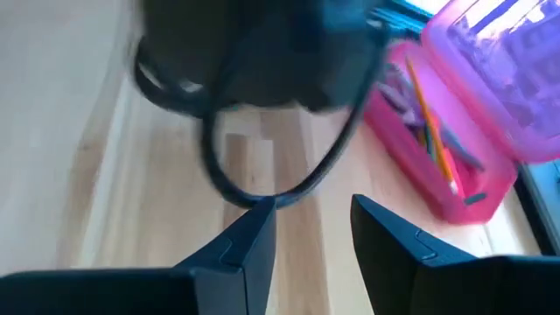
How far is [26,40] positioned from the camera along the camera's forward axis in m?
0.207

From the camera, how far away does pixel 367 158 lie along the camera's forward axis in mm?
302

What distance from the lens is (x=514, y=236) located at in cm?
35.4

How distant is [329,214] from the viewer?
254mm

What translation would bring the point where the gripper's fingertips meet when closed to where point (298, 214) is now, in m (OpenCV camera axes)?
(0.002, 0.028, 0.133)

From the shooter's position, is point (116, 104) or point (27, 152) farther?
point (116, 104)

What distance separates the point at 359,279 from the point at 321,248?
0.139 feet

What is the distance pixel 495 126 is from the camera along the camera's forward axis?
0.347m

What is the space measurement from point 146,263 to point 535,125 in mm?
415

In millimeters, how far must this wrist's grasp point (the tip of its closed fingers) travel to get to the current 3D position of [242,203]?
124

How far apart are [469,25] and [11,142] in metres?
0.438

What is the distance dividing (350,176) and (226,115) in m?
0.133

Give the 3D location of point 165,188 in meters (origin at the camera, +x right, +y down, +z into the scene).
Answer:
(-0.086, 0.021, 0.205)

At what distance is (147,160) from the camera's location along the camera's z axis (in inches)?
8.18

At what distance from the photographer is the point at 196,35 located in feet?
0.266

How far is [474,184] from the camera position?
0.352 metres

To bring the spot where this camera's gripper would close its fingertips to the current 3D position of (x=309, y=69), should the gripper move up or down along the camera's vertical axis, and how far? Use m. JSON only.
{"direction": "up", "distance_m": 0.045}

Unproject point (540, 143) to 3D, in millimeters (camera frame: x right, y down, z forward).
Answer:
(295, -18, 325)

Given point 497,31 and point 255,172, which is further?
point 497,31

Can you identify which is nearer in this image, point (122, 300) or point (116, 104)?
point (122, 300)

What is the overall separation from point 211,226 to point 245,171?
0.175ft

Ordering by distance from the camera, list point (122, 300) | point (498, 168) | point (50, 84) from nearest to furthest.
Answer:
point (122, 300)
point (50, 84)
point (498, 168)

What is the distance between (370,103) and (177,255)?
0.787 feet

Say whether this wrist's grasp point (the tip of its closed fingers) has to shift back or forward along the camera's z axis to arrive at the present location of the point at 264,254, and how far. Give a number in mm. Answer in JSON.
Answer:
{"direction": "back", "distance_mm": 31}

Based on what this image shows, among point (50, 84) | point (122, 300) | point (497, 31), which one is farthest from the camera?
point (497, 31)

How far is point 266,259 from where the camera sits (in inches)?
3.18

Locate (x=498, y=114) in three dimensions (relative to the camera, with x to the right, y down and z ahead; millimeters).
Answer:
(259, -55, 341)
